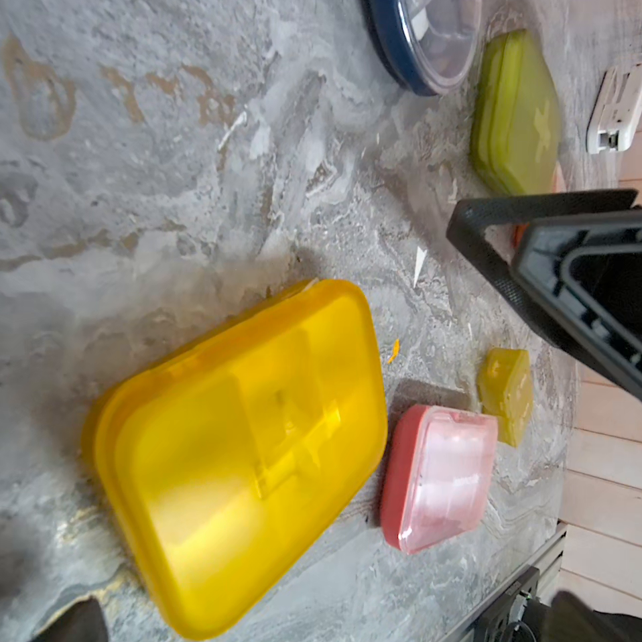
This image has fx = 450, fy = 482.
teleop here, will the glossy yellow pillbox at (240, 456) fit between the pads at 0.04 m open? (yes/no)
no

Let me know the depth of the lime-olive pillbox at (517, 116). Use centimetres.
24.1

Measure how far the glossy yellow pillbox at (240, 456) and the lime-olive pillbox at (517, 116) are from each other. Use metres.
0.228

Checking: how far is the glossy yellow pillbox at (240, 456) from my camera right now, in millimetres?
118

